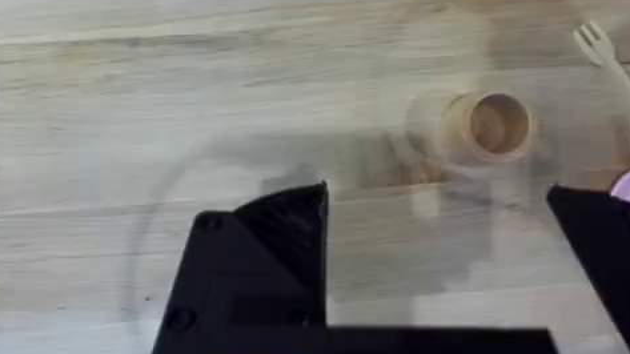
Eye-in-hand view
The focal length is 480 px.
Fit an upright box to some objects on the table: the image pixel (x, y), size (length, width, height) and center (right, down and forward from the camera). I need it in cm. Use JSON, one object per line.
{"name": "wooden cup", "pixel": [496, 127], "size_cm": [5.9, 5.3, 5.8], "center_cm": [12.9, -3.7, 37.4]}

